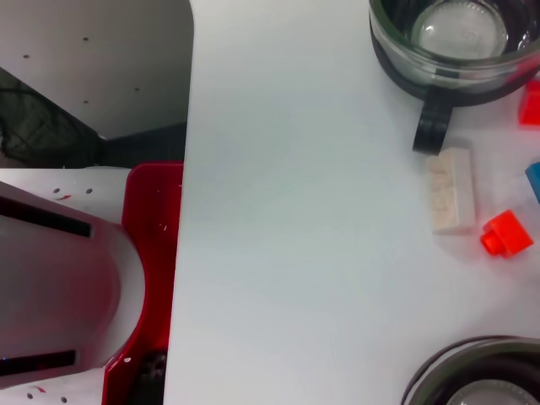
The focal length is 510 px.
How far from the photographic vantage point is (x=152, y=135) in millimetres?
1045

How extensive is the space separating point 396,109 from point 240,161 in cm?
7.7

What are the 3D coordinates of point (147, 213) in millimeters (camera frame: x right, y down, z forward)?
(-187, 13, 752)

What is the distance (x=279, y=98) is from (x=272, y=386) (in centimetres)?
13.3

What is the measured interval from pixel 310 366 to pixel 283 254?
0.050 m

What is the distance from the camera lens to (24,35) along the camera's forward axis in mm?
705

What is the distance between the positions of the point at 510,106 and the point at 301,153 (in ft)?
0.304

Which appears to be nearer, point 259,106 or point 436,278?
point 436,278

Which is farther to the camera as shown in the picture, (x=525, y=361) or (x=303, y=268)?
(x=303, y=268)

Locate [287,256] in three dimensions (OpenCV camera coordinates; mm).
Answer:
(6, 24, 231)

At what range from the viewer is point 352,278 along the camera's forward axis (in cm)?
22.4

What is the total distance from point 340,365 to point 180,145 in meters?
0.855

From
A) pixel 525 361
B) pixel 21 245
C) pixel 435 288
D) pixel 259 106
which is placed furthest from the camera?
pixel 21 245

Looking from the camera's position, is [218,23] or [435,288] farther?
[218,23]

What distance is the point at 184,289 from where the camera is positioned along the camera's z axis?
0.239m

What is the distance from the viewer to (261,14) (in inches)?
10.13

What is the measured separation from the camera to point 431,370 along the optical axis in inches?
8.33

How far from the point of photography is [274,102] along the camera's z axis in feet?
0.810

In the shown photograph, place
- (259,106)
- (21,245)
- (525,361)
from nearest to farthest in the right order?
(525,361) → (259,106) → (21,245)

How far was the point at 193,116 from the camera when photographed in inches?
10.02

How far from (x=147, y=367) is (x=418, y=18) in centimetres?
64.0

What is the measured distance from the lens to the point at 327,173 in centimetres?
23.5

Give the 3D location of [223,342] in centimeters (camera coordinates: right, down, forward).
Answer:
(-2.3, 6.2, 23.0)
